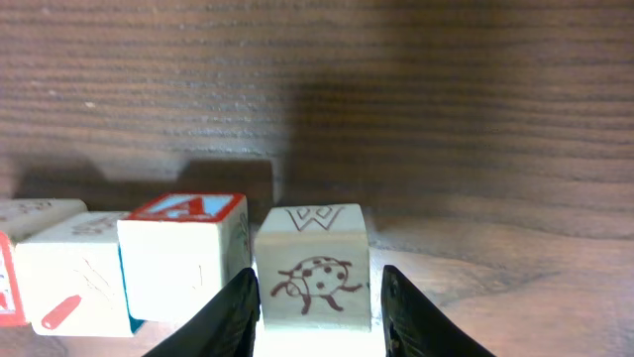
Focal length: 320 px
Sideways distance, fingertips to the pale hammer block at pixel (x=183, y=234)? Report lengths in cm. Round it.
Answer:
Left 3 centimetres.
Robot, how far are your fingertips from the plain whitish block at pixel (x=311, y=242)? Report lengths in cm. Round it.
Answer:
2 centimetres.
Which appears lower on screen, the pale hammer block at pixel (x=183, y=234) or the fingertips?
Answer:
The fingertips.
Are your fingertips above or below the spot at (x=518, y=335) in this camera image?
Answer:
Above.
